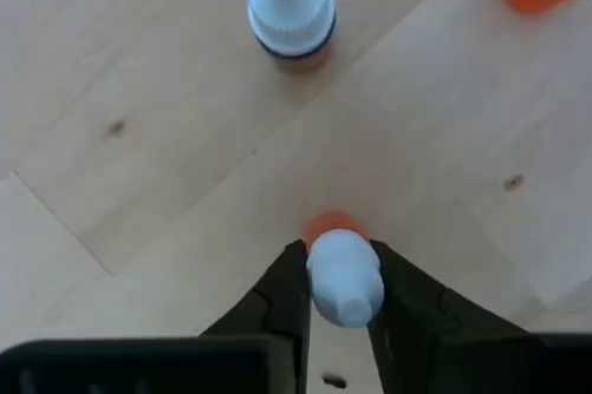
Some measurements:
Q1. Depth reading at the white cap at (343, 273)?
A1. I'd estimate 79 mm.

Q2. How wide is the white cap at (343, 273), so I know how far to open the claw?
A2. I'd put it at 15 mm.

